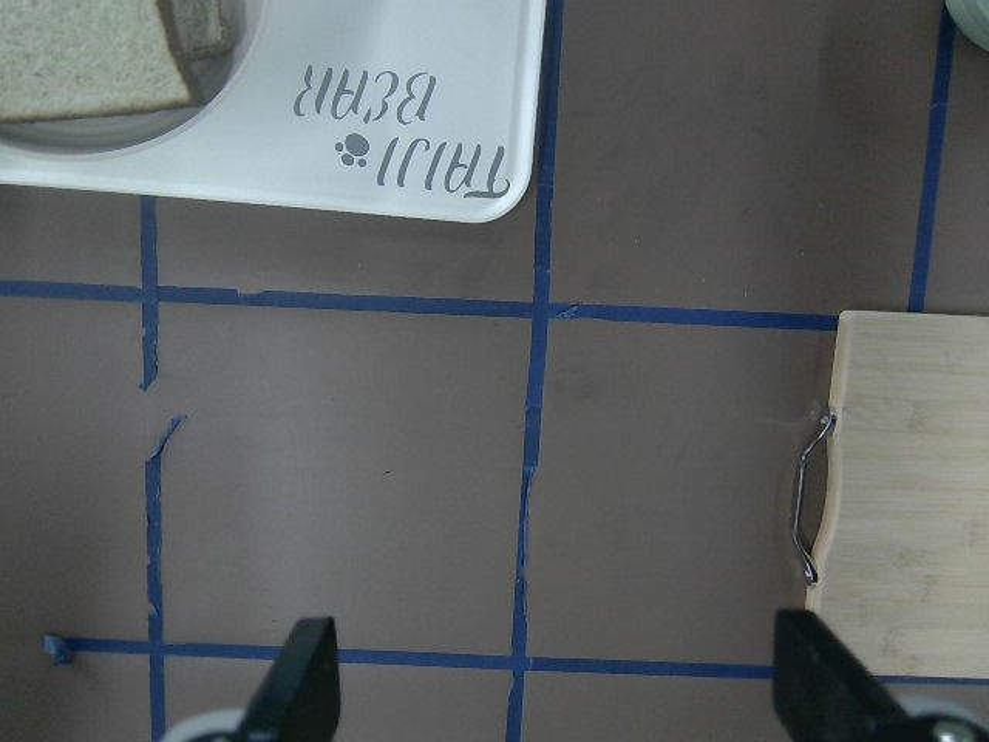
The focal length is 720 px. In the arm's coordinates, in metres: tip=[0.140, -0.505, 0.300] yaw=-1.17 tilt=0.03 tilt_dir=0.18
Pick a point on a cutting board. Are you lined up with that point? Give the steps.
Cutting board: at (901, 549)
Where the gripper would land: (514, 423)
Error right in the image ≈ 0.246 m
Error up in the image ≈ -0.086 m
Image right, in the arm's axes = (cos(yaw), sin(yaw)) = (cos(-1.17), sin(-1.17)) = (0.390, -0.921)
Image up, in the arm's axes = (-sin(yaw), cos(yaw)) = (0.921, 0.390)
Move = error right * image right + error up * image up = 0.246 * (0.390, -0.921) + (-0.086) * (0.921, 0.390) = (0.017, -0.260) m
Target = tip + move = (0.140, -0.505) + (0.017, -0.260) = (0.157, -0.765) m
Length of the move = sqrt(0.017^2 + (-0.260)^2) = 0.261 m
Lined up (within 0.02 m)? 0.261 >= 0.02, so no
